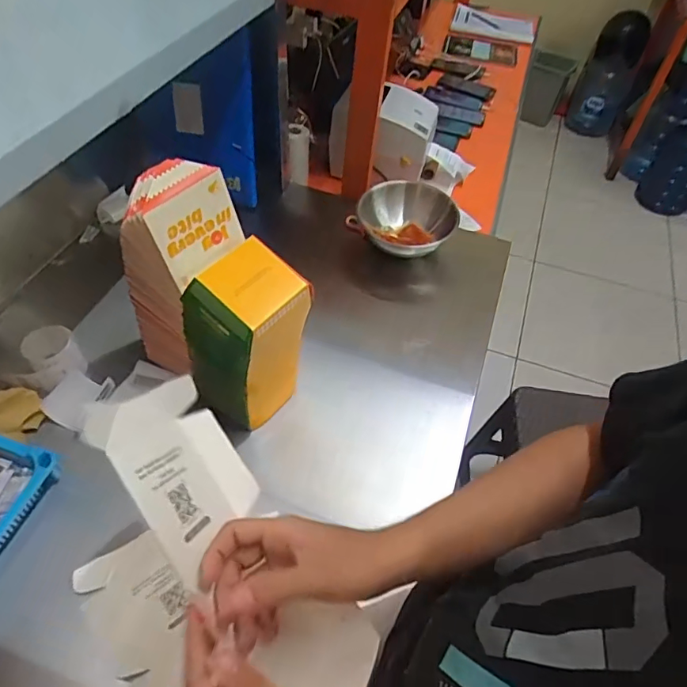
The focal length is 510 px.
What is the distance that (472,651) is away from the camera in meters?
0.354

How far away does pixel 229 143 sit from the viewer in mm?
977

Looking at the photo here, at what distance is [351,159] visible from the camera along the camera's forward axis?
1.104 meters

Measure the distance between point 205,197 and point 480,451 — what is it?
1.234 m

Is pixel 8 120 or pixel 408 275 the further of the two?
pixel 408 275

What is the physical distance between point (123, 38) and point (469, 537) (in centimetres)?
118.0

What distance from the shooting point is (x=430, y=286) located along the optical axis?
109.9cm

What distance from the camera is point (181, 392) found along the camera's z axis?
468 millimetres

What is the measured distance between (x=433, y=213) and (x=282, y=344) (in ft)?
1.362

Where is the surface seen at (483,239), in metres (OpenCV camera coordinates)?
(0.293, -0.217, 1.067)

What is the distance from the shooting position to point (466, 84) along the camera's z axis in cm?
160.4

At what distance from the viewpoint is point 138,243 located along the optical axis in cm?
57.3

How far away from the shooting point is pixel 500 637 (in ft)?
1.105

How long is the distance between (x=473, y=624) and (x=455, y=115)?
1416 millimetres

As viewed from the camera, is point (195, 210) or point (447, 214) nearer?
point (195, 210)

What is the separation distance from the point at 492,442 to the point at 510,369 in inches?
20.19

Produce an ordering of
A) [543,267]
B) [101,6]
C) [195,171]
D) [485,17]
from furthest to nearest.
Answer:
[543,267] > [485,17] > [101,6] > [195,171]

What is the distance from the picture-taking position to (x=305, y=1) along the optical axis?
2.972 ft

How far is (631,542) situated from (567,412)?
102.5 cm

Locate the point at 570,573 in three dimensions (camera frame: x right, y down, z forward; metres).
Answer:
(0.133, 0.135, 0.299)

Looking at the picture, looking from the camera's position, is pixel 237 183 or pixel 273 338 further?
pixel 237 183

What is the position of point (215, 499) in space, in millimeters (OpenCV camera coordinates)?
(-111, 135, 442)

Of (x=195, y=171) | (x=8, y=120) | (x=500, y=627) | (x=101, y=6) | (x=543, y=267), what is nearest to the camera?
(x=500, y=627)
